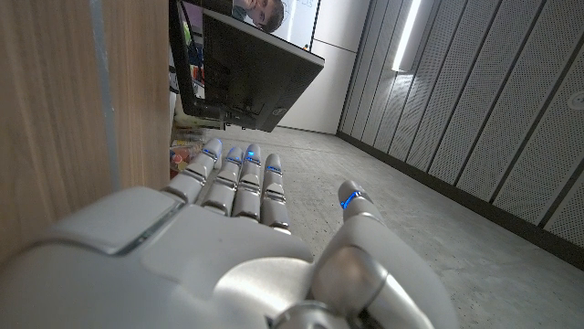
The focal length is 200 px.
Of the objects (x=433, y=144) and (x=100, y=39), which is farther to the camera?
(x=433, y=144)

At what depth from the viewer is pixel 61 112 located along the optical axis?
0.139m

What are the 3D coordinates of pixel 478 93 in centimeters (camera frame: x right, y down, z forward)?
(115.1, -42.3, 122.2)

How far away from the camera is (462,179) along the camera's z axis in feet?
4.199

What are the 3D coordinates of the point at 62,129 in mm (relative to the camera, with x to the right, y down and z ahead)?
(-157, -26, 141)

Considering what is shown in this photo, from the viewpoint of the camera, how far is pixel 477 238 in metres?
0.911

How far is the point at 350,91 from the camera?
92.91 inches

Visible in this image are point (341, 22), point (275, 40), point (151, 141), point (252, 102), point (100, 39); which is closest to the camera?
point (100, 39)

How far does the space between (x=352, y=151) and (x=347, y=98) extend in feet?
2.399

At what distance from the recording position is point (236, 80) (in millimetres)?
737

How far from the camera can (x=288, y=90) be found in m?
0.756

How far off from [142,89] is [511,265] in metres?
1.250

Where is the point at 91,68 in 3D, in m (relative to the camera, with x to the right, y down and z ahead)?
(-0.161, -0.076, 0.166)

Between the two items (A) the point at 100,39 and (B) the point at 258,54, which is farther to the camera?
(B) the point at 258,54

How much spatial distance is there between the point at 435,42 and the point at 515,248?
1312 mm

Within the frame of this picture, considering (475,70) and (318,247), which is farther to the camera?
(475,70)

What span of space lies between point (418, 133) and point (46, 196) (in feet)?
6.137

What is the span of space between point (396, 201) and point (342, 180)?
0.304 m

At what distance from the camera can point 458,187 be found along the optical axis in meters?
1.296

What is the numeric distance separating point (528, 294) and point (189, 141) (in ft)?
4.433

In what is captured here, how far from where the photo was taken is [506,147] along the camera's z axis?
1091 mm

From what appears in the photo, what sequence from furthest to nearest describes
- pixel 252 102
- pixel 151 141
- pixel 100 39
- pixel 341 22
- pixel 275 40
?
1. pixel 341 22
2. pixel 252 102
3. pixel 275 40
4. pixel 151 141
5. pixel 100 39

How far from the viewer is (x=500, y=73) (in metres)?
1.134
